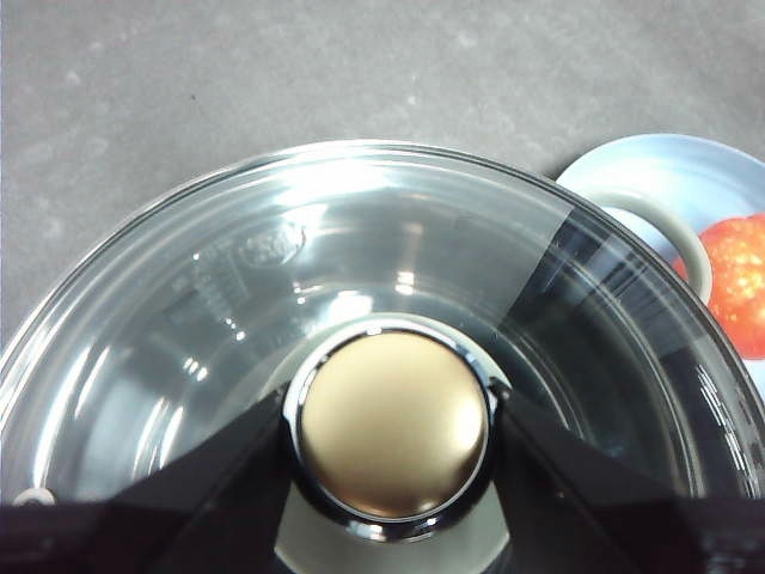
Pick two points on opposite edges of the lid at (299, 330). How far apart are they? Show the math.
Physical size ≈ 23.0 cm
Edge pixels: (23, 330), (717, 330)
Size in the image = 717 - 23 = 694 px
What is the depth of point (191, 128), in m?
0.38
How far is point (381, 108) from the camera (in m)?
0.39
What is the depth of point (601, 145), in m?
0.39
